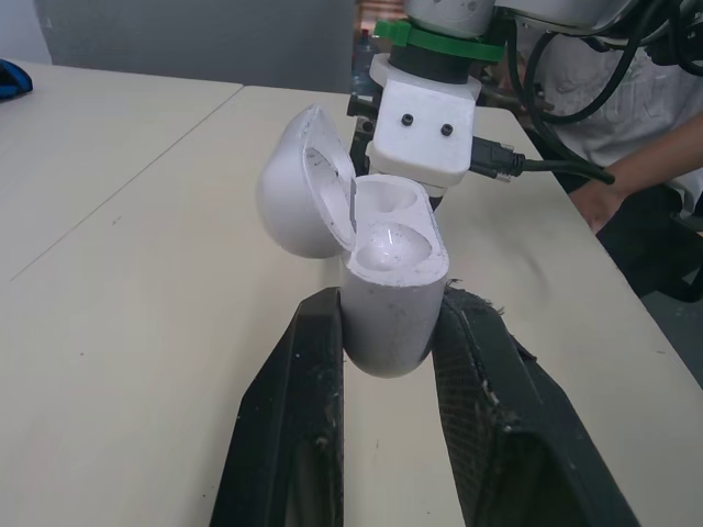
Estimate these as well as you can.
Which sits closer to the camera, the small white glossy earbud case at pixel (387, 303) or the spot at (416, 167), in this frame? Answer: the small white glossy earbud case at pixel (387, 303)
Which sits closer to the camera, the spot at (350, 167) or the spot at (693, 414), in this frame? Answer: the spot at (350, 167)
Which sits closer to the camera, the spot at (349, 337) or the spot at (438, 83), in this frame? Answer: the spot at (349, 337)
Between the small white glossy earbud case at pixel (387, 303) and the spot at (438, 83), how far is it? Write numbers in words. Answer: seventeen centimetres
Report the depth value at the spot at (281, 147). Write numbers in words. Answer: eight centimetres
